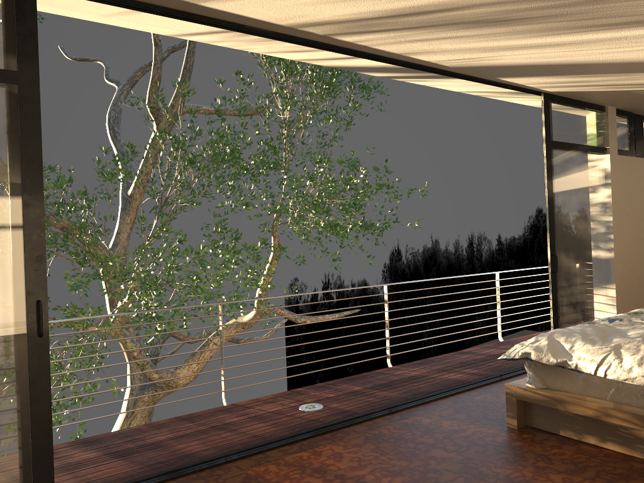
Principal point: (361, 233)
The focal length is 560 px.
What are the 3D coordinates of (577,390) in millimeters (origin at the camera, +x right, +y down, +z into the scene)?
(1249, 912, 3215)

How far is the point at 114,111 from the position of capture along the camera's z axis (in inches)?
518

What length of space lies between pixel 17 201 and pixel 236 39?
70.2 inches

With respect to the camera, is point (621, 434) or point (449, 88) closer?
point (621, 434)

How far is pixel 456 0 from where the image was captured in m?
2.55

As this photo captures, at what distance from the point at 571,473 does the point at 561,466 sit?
0.28 ft

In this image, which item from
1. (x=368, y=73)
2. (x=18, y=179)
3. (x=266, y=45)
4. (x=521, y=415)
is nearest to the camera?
(x=18, y=179)

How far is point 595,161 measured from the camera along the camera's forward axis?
5594 millimetres

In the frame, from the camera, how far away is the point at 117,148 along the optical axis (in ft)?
41.6

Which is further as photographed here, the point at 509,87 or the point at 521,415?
the point at 509,87

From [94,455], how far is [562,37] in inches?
142

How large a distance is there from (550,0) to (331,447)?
2.63m

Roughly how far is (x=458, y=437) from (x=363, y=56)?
2580mm

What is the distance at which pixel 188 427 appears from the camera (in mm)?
3686

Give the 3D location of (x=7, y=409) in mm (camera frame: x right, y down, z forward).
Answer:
(-1576, 783, 2475)

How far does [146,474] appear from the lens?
2.97 meters

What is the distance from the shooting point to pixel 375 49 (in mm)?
3701

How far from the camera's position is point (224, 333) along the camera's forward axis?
36.1 ft

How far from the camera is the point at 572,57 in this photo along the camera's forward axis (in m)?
3.57

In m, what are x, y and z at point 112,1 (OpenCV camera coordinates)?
(-1.27, -1.19, 2.85)

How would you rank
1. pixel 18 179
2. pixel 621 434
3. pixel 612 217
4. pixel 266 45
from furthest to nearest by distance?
1. pixel 612 217
2. pixel 266 45
3. pixel 621 434
4. pixel 18 179

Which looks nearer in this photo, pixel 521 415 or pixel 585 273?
pixel 521 415

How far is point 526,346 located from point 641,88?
256 centimetres
